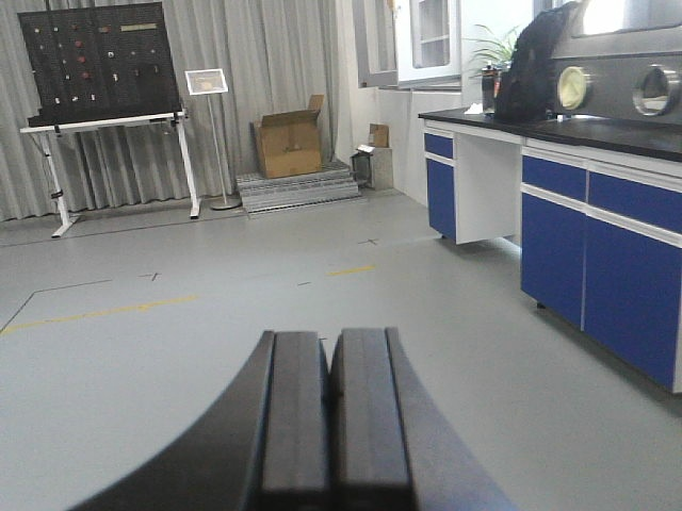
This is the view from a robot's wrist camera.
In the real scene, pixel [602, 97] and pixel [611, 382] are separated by 0.9 meters, point to point.
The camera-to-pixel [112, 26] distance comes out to 3.8 meters.
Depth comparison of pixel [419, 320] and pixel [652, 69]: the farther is pixel [419, 320].
